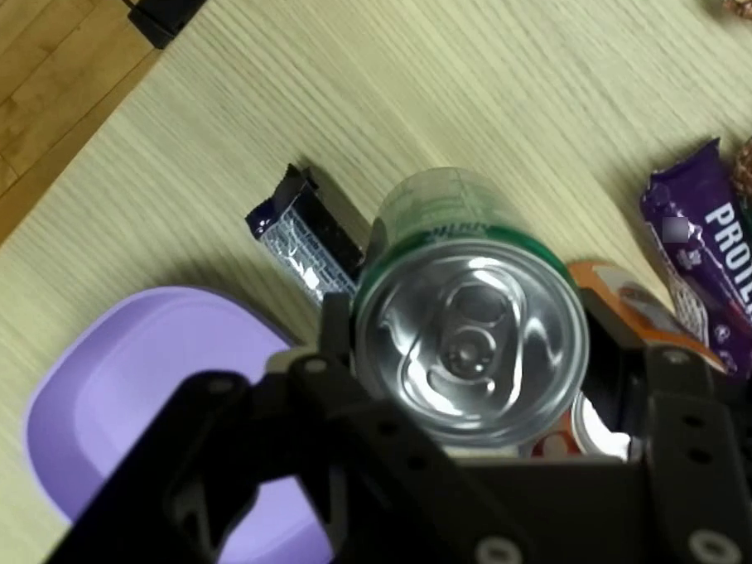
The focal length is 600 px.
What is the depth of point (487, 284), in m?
0.142
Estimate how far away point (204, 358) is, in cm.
34.4
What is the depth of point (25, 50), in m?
1.088
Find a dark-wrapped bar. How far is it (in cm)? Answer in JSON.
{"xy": [310, 250], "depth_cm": 29.9}
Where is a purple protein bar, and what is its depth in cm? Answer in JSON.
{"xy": [711, 257], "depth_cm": 26.0}
